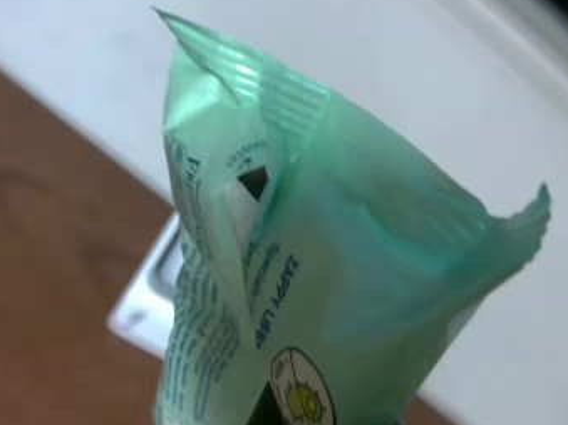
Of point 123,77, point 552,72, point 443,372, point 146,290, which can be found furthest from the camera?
point 443,372

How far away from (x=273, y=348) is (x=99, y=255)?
49.0 cm

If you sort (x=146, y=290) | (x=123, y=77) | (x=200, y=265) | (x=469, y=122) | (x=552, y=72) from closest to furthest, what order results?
(x=200, y=265) < (x=552, y=72) < (x=469, y=122) < (x=146, y=290) < (x=123, y=77)

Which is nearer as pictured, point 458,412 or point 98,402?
point 98,402

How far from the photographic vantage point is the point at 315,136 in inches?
3.03

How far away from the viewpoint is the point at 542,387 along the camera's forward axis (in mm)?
531

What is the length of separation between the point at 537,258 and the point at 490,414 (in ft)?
0.828

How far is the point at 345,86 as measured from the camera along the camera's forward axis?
0.413 metres

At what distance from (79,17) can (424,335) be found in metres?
0.505

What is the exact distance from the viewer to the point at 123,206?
0.575 meters

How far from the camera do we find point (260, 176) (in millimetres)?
87

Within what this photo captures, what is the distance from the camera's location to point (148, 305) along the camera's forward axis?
0.464 meters

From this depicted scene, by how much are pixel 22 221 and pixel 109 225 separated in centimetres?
7.9

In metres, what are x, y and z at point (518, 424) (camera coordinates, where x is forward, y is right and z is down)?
(0.587, 0.262, 0.236)

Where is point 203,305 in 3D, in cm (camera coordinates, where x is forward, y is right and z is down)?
(11.2, -1.6, 1.9)

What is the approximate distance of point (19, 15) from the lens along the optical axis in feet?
1.722

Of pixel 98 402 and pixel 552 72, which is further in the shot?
pixel 98 402

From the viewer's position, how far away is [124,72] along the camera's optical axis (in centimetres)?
50.9

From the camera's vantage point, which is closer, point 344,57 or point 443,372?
point 344,57

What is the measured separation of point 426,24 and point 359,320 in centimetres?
32.9

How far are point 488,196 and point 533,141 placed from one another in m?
0.060

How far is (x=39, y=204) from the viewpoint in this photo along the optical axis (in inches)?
21.08

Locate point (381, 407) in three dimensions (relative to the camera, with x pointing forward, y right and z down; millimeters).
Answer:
(70, 13, 25)
